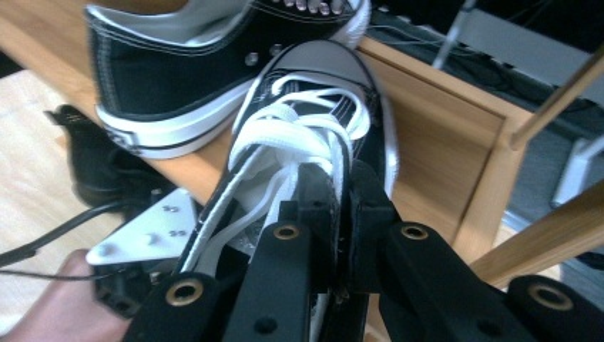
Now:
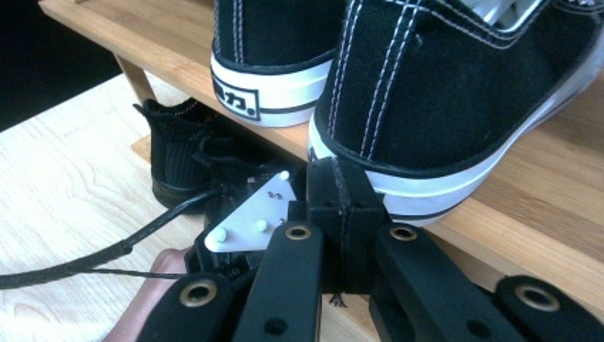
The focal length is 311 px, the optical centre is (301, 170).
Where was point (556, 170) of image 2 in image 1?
hidden
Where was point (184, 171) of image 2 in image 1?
[102, 174]
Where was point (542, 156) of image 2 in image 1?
hidden
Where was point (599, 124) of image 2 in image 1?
[424, 167]
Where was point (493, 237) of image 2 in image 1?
hidden
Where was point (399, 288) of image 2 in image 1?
on the gripper
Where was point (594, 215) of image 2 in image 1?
hidden
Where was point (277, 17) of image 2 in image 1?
[141, 79]
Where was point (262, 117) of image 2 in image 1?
[141, 151]
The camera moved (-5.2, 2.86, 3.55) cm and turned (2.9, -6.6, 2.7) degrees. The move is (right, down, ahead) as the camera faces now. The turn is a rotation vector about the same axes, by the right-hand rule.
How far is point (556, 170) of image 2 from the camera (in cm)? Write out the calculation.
Same point in image 1: hidden, so can't triangulate
Estimated depth ≈ 14.7 cm
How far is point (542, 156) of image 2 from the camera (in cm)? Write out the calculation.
Same point in image 1: hidden, so can't triangulate
Estimated depth ≈ 15.3 cm
